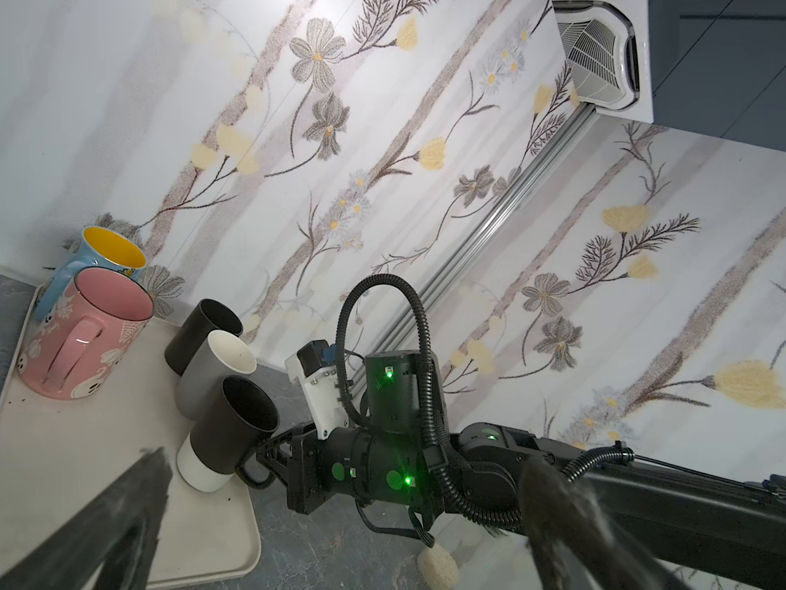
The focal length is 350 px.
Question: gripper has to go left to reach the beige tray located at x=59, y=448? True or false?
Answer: True

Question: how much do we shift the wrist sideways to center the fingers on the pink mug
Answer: Left: 244 millimeters

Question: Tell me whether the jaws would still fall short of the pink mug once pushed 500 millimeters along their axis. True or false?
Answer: False

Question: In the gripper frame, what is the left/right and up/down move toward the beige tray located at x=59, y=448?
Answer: Left: 277 millimeters; down: 214 millimeters

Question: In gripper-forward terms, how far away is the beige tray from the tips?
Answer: 178 millimeters

